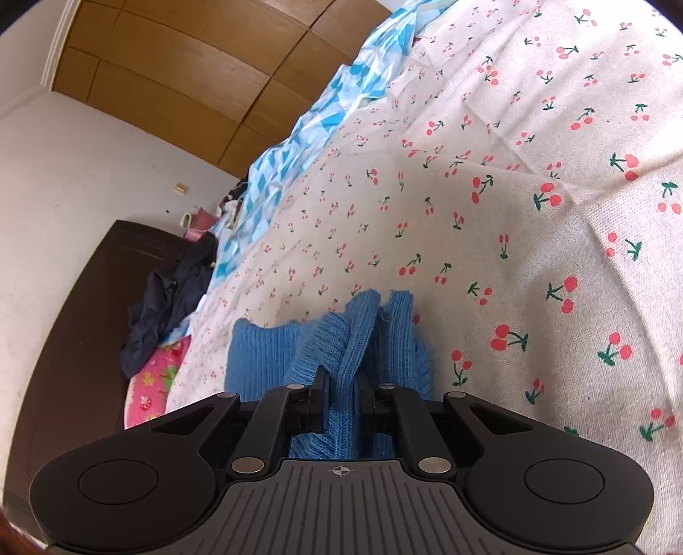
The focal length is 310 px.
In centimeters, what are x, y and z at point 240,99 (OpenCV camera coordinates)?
(-70.3, -134.4, 182.7)

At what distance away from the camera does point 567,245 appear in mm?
96

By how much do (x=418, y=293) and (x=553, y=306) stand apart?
0.302 ft

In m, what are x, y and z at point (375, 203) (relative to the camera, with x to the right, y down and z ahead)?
(0.029, -0.078, 0.267)

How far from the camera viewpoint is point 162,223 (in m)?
1.653

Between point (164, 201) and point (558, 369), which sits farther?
point (164, 201)

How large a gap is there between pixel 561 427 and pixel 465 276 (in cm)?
9.4

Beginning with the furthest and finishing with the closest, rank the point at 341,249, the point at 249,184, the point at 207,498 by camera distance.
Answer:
1. the point at 249,184
2. the point at 341,249
3. the point at 207,498

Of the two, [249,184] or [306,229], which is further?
[249,184]

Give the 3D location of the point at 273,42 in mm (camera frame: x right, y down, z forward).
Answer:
(-437, -1605, 1531)

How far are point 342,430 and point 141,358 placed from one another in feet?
3.109

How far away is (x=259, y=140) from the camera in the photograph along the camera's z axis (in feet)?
6.850

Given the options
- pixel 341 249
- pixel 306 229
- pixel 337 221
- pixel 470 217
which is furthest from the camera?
pixel 306 229

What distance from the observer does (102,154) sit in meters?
1.539

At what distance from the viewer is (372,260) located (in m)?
0.240

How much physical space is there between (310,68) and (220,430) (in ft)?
7.273

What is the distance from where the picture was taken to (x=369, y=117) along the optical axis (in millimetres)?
392

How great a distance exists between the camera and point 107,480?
0.042 m

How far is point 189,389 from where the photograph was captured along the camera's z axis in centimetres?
62.6

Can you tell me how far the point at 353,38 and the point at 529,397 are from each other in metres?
2.198

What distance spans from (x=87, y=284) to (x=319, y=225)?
4.367 feet

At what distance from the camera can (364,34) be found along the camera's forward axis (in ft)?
4.996

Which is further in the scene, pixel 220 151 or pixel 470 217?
pixel 220 151
